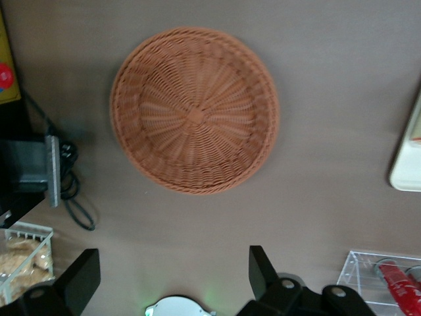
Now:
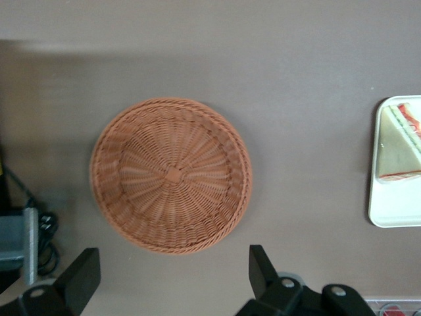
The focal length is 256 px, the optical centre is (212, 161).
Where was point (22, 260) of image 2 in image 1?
[46, 184]
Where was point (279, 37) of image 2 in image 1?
out of view
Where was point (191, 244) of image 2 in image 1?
[207, 186]
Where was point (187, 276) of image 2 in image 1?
[199, 214]
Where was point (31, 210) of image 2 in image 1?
[52, 138]
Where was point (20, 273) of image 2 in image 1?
[45, 195]
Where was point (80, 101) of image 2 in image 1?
[100, 23]
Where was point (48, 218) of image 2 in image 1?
[68, 147]
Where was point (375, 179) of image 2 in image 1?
[407, 141]
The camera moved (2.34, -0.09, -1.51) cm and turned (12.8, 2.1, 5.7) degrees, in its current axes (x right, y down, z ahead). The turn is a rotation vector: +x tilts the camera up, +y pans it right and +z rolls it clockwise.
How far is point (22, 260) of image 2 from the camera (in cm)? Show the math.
Match in image 1: (46, 184)
Lens distortion: small
Without the rotation = (46, 184) rotated by (-12.8, -2.1, -5.7) degrees = (29, 264)
Parallax in x = 29 − 22 = 7 px, too small to triangulate
Depth ≈ 48.3 cm
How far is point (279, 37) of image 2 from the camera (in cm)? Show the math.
Match in image 1: out of view, so can't triangulate
Depth ≈ 46.7 cm
